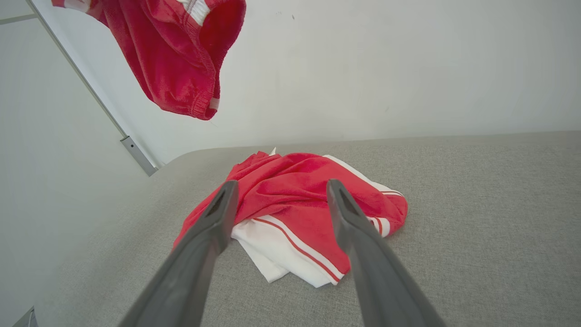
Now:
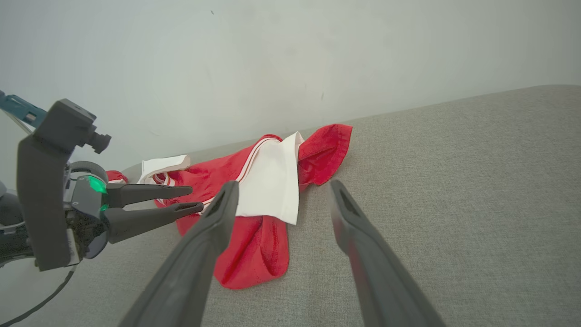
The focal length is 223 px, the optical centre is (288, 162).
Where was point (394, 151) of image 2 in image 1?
[474, 178]
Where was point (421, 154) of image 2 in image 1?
[505, 185]
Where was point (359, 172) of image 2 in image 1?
[435, 193]
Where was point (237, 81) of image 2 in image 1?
[302, 85]
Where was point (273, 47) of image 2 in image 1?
[345, 56]
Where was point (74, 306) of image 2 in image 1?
[144, 272]
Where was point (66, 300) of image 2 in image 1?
[136, 265]
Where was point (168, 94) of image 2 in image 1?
[234, 89]
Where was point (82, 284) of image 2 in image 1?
[152, 253]
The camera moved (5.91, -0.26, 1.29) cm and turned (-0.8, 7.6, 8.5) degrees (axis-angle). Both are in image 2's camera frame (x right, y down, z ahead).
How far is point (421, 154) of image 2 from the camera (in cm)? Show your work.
Same point in image 1: (505, 185)
Lens distortion: too large to triangulate
Depth ≈ 27.6 cm
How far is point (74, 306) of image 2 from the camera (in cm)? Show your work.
Same point in image 1: (144, 272)
Lens distortion: too large to triangulate
Depth ≈ 27.3 cm
